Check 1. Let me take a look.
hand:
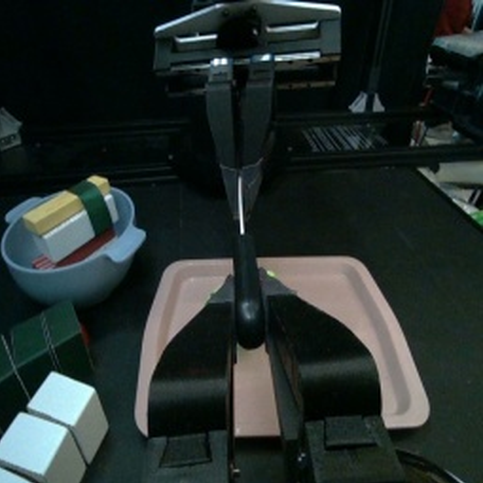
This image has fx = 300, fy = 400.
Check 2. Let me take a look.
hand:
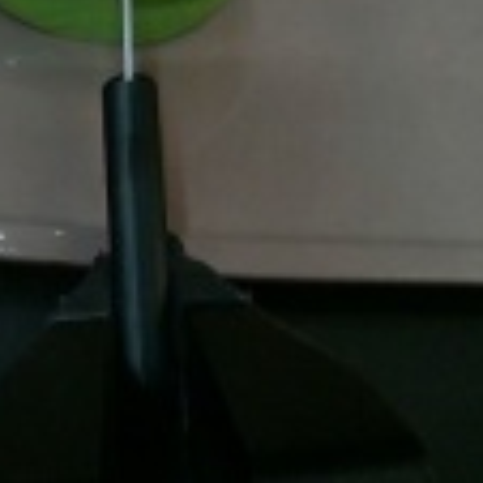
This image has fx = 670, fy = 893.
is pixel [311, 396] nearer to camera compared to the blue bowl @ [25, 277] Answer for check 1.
Yep
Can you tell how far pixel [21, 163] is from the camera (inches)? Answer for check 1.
21.0
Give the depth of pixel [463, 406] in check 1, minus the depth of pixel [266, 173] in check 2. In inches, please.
2.1
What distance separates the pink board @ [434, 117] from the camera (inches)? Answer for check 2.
7.7
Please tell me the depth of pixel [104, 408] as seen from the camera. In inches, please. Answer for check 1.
9.1
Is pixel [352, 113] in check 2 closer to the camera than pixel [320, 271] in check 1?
Yep
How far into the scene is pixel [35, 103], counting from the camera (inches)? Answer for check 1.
23.4
